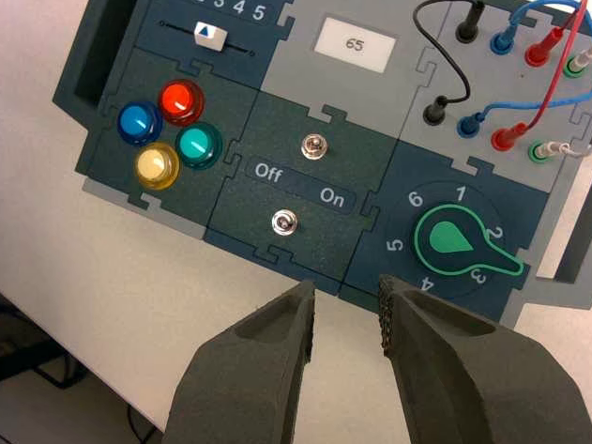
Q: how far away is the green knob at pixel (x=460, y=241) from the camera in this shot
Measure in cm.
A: 24.2 cm
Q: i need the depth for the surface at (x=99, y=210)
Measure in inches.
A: 14.2 in
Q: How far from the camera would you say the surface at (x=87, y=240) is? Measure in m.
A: 0.364 m
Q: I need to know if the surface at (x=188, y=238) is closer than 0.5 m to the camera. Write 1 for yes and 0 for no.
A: 1
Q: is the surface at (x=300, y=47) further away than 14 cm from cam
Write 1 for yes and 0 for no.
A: 1
